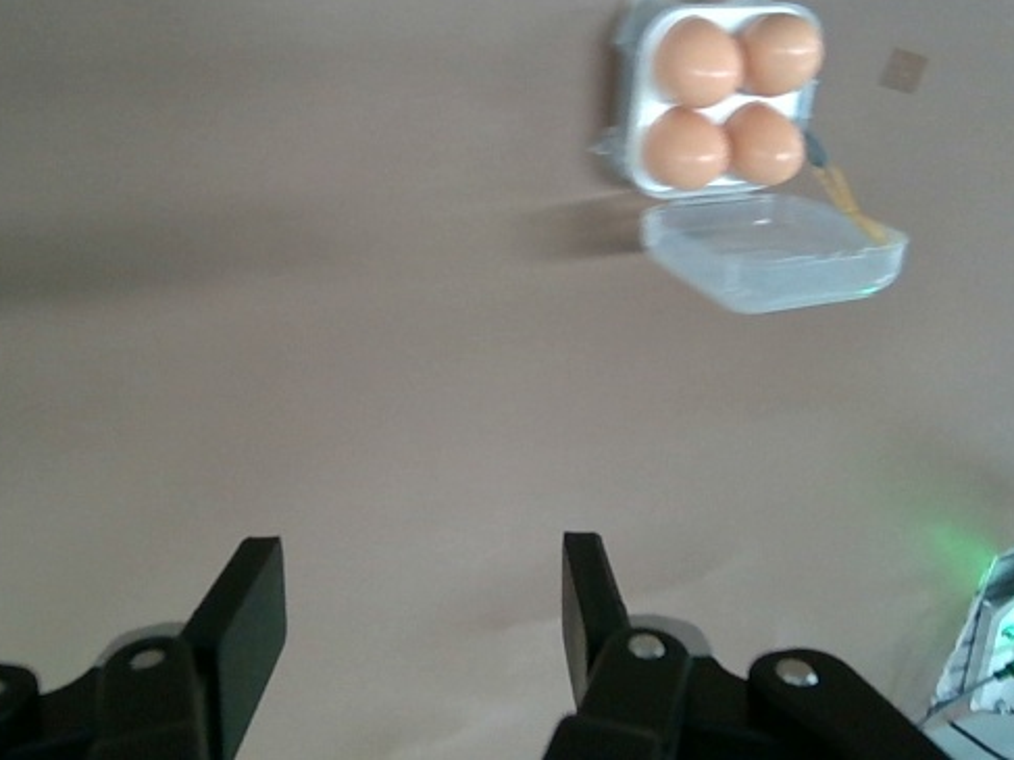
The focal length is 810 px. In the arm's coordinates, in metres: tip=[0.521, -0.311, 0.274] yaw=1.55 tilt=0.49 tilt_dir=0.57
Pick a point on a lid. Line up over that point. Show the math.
Lid: at (748, 261)
Going straight down, the gripper lands at: (293, 146)
Offset right in the picture ≈ 0.184 m
Offset up in the picture ≈ -0.035 m
Picture right, in the arm's axes = (cos(yaw), sin(yaw)) = (cos(1.55), sin(1.55)) = (0.021, 1.000)
Picture up, in the arm's axes = (-sin(yaw), cos(yaw)) = (-1.000, 0.021)
Move = offset right · picture right + offset up · picture up = 0.184 · (0.021, 1.000) + (-0.035) · (-1.000, 0.021) = (0.039, 0.183) m
Goal = tip + move = (0.521, -0.311) + (0.039, 0.183) = (0.560, -0.128) m
Distance to move = √(0.039² + 0.183²) = 0.187 m
Already lined up (within 0.02 m)? 0.187 ≥ 0.02, so no
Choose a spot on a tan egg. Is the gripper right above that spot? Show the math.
Tan egg: at (683, 144)
Going straight down, the gripper lands at: (293, 146)
Offset right in the picture ≈ 0.191 m
Offset up in the picture ≈ -0.007 m
Picture right, in the arm's axes = (cos(yaw), sin(yaw)) = (cos(1.55), sin(1.55)) = (0.021, 1.000)
Picture up, in the arm's axes = (-sin(yaw), cos(yaw)) = (-1.000, 0.021)
Move = offset right · picture right + offset up · picture up = 0.191 · (0.021, 1.000) + (-0.007) · (-1.000, 0.021) = (0.011, 0.191) m
Goal = tip + move = (0.521, -0.311) + (0.011, 0.191) = (0.532, -0.120) m
Distance to move = √(0.011² + 0.191²) = 0.191 m
Lined up (within 0.02 m)? 0.191 ≥ 0.02, so no
